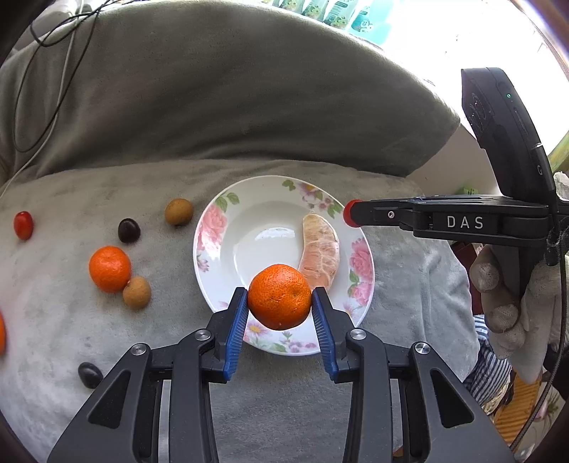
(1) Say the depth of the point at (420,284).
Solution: Depth: 0.267 m.
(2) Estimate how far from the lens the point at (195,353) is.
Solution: The depth is 0.065 m.
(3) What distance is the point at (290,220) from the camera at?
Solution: About 0.239 m.
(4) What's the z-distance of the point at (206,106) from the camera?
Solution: 0.212 m from the camera.
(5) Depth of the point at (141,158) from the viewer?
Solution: Somewhere near 0.236 m.
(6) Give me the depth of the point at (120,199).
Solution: Roughly 0.188 m.
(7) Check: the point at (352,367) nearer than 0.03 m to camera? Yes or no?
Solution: no
